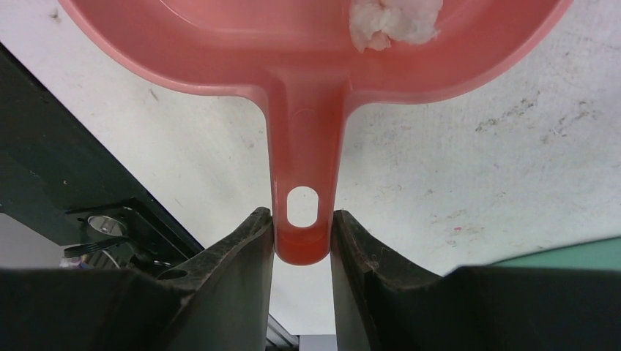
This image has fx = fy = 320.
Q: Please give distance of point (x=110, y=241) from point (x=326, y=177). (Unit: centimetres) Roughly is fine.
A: About 26 centimetres.
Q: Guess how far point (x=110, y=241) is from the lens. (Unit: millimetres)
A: About 287 millimetres.
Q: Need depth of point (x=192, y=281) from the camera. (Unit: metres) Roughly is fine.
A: About 0.06 metres.
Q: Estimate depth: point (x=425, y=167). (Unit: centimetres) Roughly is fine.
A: About 19 centimetres.
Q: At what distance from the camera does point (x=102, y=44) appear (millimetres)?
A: About 90 millimetres.
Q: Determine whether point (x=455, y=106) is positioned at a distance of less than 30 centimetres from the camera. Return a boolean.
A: True
